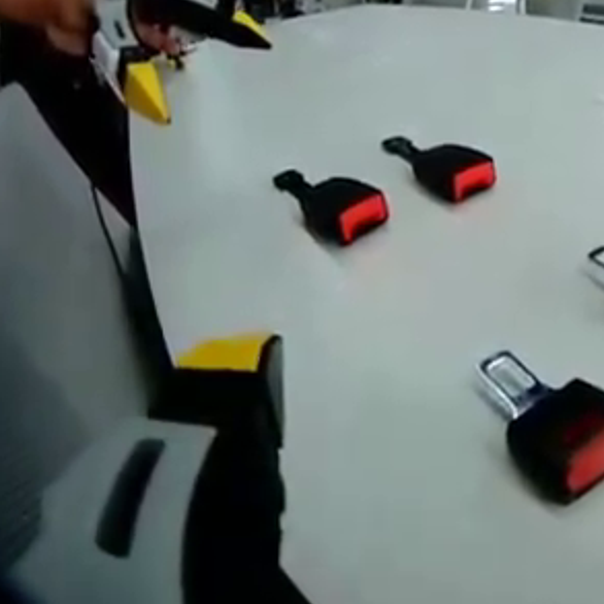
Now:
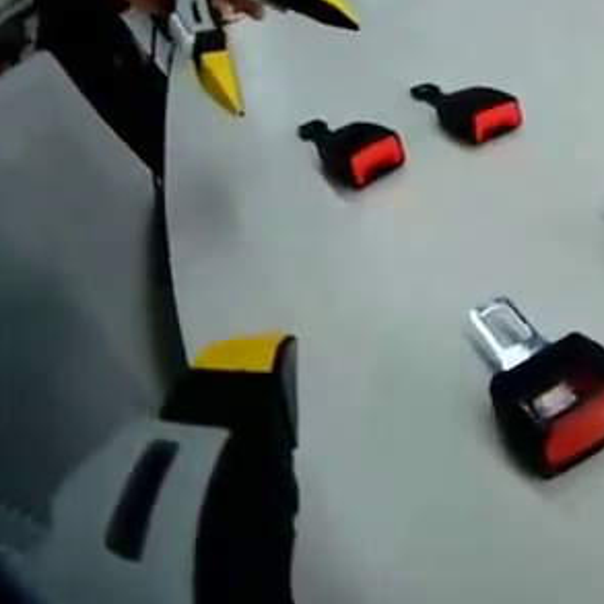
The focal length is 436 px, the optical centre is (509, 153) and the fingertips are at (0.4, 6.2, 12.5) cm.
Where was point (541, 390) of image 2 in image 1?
[553, 429]
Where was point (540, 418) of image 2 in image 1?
[557, 453]
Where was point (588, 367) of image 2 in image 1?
[593, 408]
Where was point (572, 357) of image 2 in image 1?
[577, 400]
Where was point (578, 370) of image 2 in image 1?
[584, 410]
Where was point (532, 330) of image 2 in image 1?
[535, 380]
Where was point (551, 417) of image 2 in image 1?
[567, 451]
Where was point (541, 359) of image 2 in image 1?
[548, 404]
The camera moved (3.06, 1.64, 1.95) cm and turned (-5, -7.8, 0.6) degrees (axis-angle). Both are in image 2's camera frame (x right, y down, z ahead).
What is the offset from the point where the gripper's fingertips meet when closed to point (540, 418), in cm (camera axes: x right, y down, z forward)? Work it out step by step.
In image 1: (557, 453)
Lens distortion: too large to triangulate
Estimated depth ≈ 13.1 cm
Right of the camera ≈ 1.1 cm
Down from the camera ≈ 9.2 cm
From the fingertips = (right, down, depth) - fingertips = (1.1, 9.2, 13.1) - (0.4, 6.2, 12.5) = (0.7, 3.0, 0.6) cm
If I closed now, would that point be between the fingertips? no
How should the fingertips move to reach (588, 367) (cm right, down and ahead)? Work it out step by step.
In image 1: (593, 408)
Lens distortion: too large to triangulate
Estimated depth ≈ 14.7 cm
Right of the camera ≈ 3.0 cm
Down from the camera ≈ 8.0 cm
From the fingertips = (right, down, depth) - fingertips = (3.0, 8.0, 14.7) - (0.4, 6.2, 12.5) = (2.6, 1.8, 2.2) cm
If I closed now, would that point be between the fingertips? no
